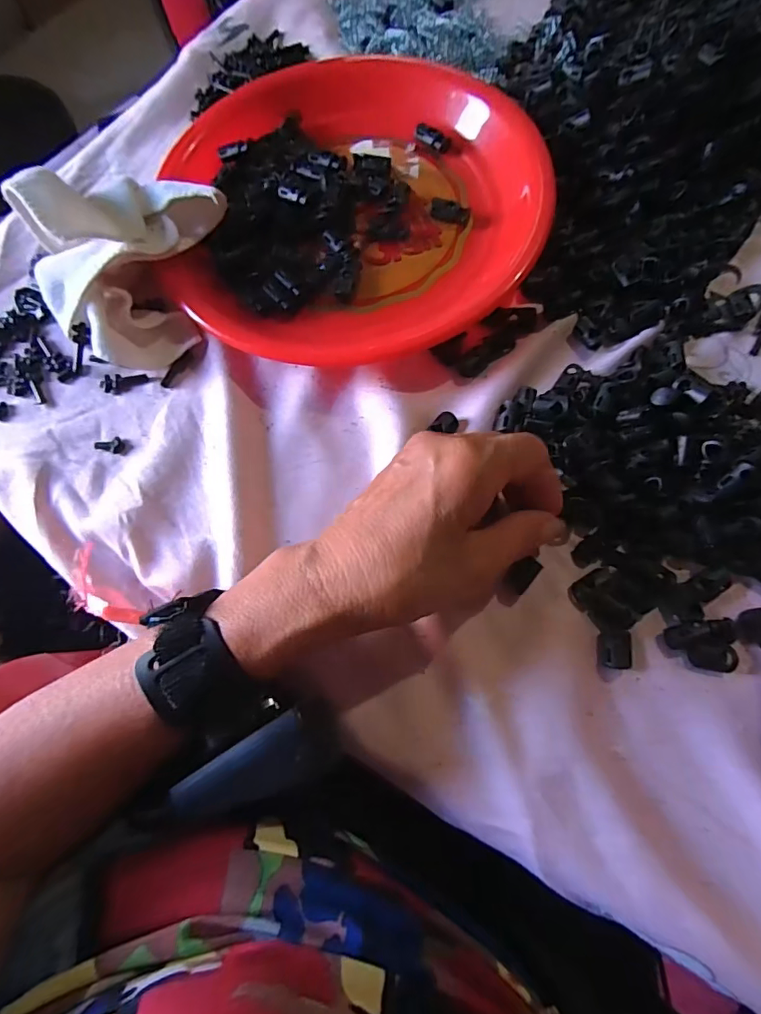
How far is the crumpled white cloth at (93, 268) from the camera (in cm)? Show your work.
Edge pixels: (5, 199), (225, 199)
Actual size ≈ 13.2 cm
Apparent size = 225 − 5 = 220 px
Focal length ≈ 480 px
Distance from the camera = focal length × actual size ÷ apparent size = 480 × 13.2 ÷ 220 = 28.8 cm
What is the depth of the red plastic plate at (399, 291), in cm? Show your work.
Edge pixels: (158, 176), (555, 178)
Actual size ≈ 27.0 cm
Apparent size = √((555 − 158)² + (178 − 176)²) = 397 px
Distance from the camera = focal length × actual size ÷ apparent size = 480 × 27.0 ÷ 397 = 32.6 cm
